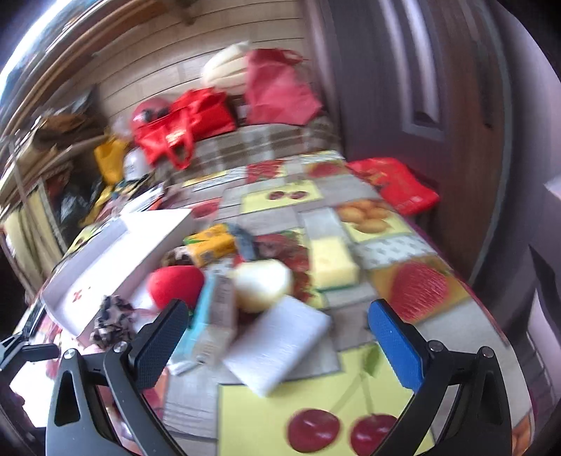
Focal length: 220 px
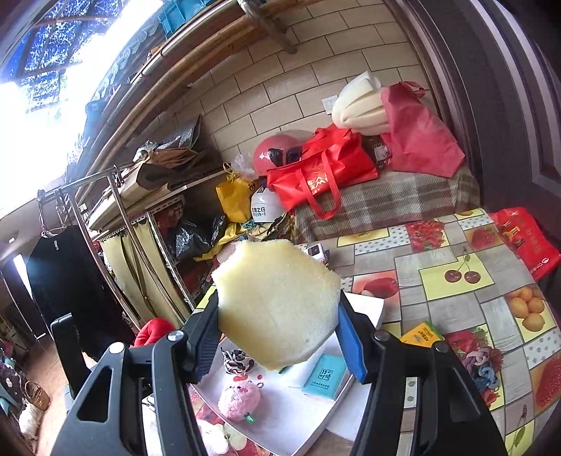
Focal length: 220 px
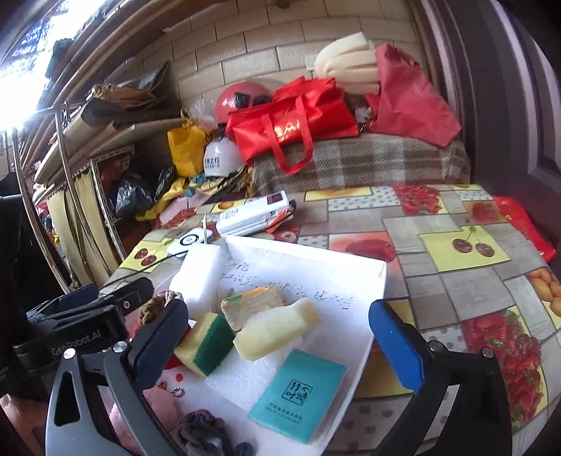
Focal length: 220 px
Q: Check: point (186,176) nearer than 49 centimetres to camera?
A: no
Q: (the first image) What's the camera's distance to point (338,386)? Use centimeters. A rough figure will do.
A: 14
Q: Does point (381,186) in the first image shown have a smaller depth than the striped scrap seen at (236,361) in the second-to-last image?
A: no
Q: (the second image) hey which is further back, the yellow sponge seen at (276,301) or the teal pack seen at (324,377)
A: teal pack
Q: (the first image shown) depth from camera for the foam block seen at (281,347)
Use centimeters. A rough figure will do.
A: 16
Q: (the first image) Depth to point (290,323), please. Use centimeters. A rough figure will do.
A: 17
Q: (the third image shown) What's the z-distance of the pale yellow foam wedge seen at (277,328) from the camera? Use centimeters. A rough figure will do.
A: 14
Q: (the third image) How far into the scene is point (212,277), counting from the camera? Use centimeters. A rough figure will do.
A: 22
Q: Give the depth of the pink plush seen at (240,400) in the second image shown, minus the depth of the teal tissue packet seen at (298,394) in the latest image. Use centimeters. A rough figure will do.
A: 12
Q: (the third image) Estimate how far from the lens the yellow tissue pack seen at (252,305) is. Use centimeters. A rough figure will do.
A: 17
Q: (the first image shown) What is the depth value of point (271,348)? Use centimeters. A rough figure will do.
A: 16
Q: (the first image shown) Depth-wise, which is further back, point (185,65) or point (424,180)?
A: point (185,65)
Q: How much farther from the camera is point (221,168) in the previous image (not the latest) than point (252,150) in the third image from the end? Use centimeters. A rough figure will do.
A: 37
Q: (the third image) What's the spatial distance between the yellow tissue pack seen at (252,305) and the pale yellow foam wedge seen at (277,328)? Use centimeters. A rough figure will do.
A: 4
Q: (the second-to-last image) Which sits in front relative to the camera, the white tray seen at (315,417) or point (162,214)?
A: white tray seen at (315,417)
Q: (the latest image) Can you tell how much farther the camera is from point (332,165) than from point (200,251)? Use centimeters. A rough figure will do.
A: 37
